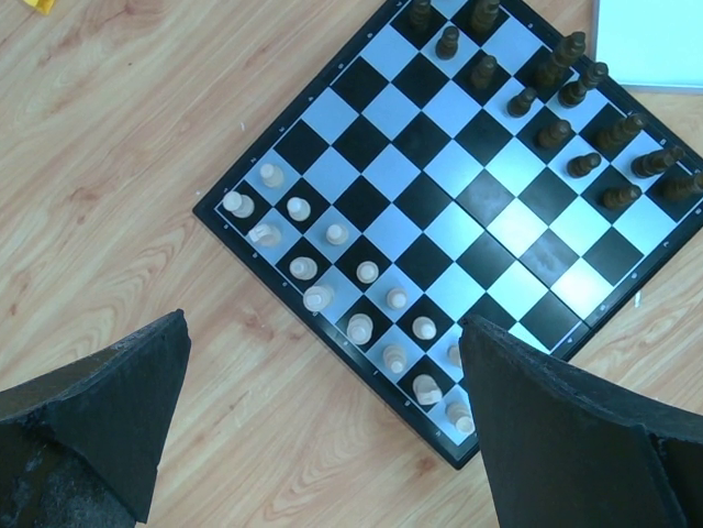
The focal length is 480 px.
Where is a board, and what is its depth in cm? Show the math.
Pixel: (486, 231)
Edge pixels: (324, 67), (596, 330)
Apparent span = sqrt((596 - 324)^2 + (330 - 67)^2) = 378 px
Real span ≈ 27.8 cm
Depth = focal length * real span / apparent span = 480 * 27.8 / 378 = 35.3 cm
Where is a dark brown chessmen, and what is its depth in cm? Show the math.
Pixel: (615, 136)
Edge pixels: (597, 146), (645, 119)
Apparent span = sqrt((645 - 597)^2 + (146 - 119)^2) = 55 px
Real span ≈ 3.7 cm
Depth = focal length * real span / apparent span = 480 * 3.7 / 55 = 32.3 cm
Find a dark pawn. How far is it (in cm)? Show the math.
Pixel: (650, 164)
Edge pixels: (633, 171), (683, 153)
Apparent span = sqrt((683 - 633)^2 + (171 - 153)^2) = 53 px
Real span ≈ 3.4 cm
Depth = focal length * real span / apparent span = 480 * 3.4 / 53 = 30.8 cm
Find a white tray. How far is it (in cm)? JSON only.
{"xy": [667, 41], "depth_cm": 35.0}
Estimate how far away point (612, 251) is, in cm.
33.9
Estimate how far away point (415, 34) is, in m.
0.354
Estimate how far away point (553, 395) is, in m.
0.089
